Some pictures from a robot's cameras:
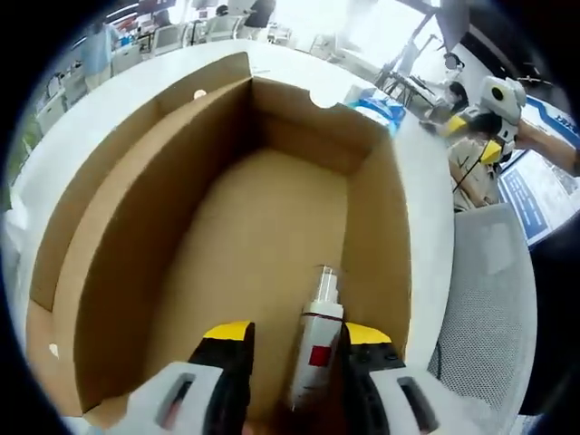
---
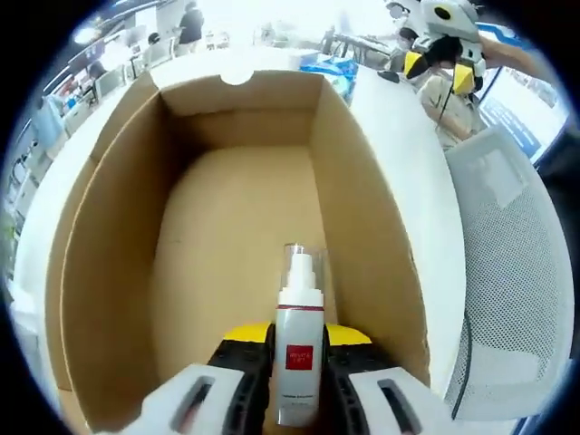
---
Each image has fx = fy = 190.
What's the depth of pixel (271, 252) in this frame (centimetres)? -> about 14.4 cm
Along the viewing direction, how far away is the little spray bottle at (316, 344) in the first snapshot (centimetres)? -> about 11.7 cm
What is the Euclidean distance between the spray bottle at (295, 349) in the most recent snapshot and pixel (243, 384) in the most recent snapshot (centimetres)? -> about 4.4 cm
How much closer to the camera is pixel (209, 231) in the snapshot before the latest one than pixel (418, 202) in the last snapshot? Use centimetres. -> 3.6 cm
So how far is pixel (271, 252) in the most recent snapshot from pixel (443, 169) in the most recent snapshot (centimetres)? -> about 30.4 cm
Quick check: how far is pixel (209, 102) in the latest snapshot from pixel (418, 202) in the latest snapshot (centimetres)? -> about 24.4 cm
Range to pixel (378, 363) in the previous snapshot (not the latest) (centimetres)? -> about 6.2 cm
